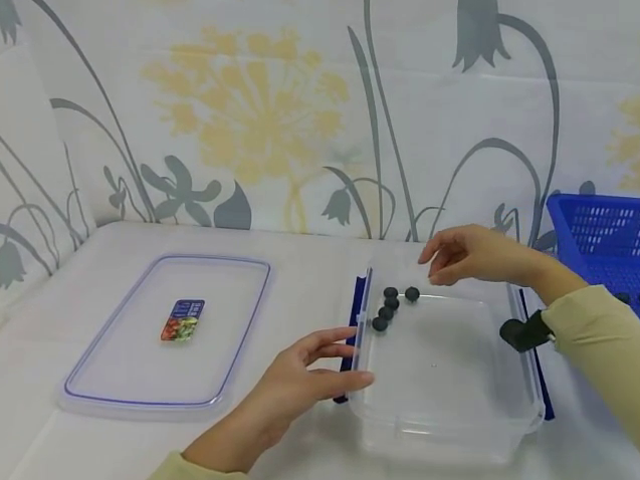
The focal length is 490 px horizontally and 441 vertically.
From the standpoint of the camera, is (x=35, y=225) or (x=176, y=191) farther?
(x=176, y=191)

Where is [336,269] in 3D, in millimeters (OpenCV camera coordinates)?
(25, 45, 695)

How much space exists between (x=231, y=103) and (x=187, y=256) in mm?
250

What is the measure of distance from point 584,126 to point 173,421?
61.6 cm

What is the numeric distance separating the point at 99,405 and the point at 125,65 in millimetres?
435

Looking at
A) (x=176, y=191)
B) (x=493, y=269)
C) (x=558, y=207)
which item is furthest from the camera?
(x=176, y=191)

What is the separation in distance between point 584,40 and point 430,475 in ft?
1.777

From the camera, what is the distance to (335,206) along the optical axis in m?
0.737

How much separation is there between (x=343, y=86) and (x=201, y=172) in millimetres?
260

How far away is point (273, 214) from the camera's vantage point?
2.518ft

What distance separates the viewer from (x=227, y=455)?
1.288ft

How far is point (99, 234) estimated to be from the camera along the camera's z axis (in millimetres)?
805

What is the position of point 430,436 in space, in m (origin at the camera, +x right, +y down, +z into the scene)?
(0.112, 0.219, 0.490)

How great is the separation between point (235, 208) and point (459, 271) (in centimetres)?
40.4

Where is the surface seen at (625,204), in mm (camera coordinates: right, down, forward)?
(453, -58, 666)

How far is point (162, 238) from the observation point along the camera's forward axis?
78.4 cm

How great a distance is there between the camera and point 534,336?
441 mm

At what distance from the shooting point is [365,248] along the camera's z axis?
74.4 centimetres

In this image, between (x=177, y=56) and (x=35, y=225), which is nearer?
(x=177, y=56)

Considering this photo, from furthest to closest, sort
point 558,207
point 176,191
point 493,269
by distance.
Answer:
1. point 176,191
2. point 558,207
3. point 493,269

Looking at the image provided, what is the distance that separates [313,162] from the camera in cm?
68.4

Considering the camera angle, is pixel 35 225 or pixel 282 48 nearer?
pixel 282 48

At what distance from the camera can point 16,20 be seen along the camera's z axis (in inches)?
23.39
